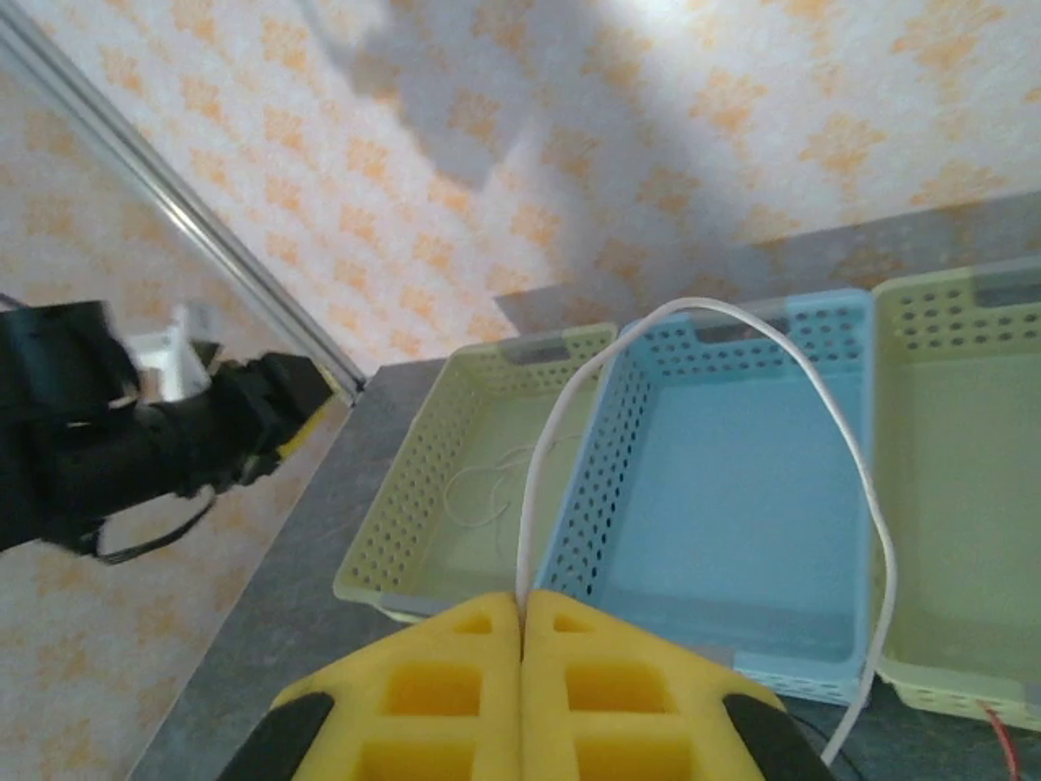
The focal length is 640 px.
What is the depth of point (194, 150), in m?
0.727
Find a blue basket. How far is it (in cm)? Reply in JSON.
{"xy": [713, 524], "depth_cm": 50.0}
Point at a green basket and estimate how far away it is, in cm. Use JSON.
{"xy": [960, 332], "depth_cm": 47.4}
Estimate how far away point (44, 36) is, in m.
0.665
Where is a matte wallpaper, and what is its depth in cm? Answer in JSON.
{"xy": [103, 643], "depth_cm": 69.3}
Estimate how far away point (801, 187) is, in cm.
52.3
